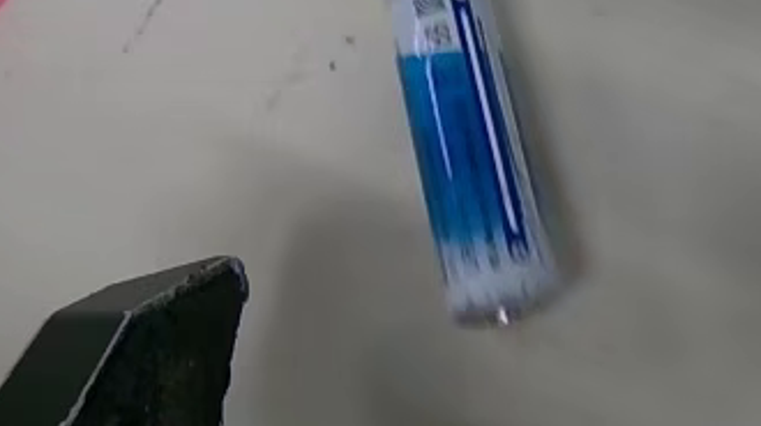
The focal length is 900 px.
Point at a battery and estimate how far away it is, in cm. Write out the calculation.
Position in the image: (471, 130)
Endpoints: (414, 145), (520, 120)
Apparent size = sqrt((520 - 414)**2 + (145 - 120)**2) = 109 px
Physical size ~ 1.4 cm
Distance from the camera = focal length * physical size / apparent size = 900 * 1.4 / 109 = 11.6 cm
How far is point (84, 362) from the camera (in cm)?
6.6
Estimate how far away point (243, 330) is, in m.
0.111
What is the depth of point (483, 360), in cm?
11.0
